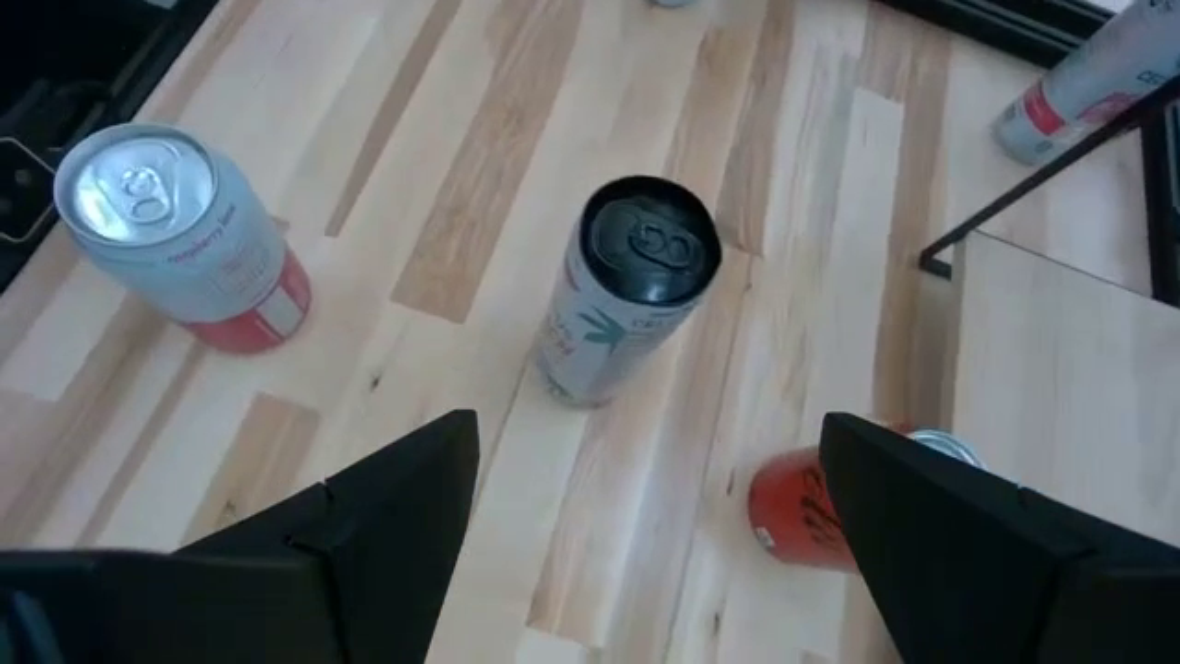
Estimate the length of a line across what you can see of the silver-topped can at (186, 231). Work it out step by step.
Physical span ≈ 6.6 cm
Endpoints: (142, 296), (234, 162)
Span in pixels = sqrt((234 - 142)^2 + (296 - 162)^2) = 163 px
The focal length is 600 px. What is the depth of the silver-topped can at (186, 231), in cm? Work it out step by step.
Depth = focal length * physical span / span in pixels = 600 * 6.6 / 163 = 24.3 cm
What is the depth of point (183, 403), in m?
0.318
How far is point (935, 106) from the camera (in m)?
0.490
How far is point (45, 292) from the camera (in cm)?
32.3
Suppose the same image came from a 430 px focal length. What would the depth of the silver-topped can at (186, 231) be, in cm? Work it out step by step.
Depth = focal length * physical span / span in pixels = 430 * 6.6 / 163 = 17.4 cm
